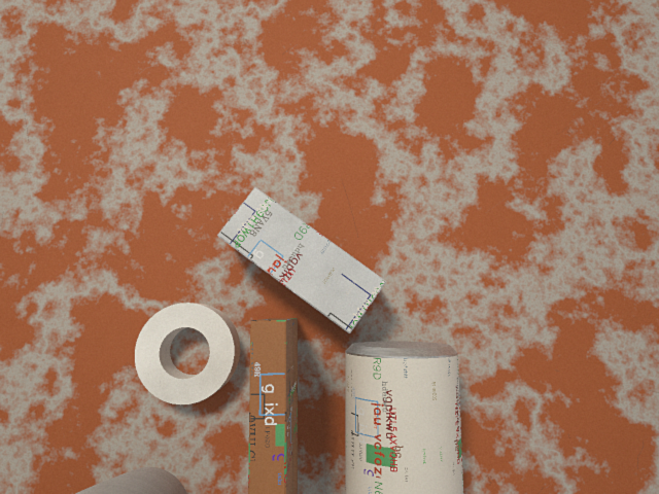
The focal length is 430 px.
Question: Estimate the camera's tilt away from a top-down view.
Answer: 9 deg.

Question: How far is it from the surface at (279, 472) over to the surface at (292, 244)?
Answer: 12.2 centimeters.

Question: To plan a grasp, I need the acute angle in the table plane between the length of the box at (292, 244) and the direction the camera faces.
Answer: 55 deg.

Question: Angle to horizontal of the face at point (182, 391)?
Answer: 0 deg.

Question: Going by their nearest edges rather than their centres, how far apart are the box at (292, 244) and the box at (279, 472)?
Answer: 1.3 centimeters.

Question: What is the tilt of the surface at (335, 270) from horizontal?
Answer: 0 deg.

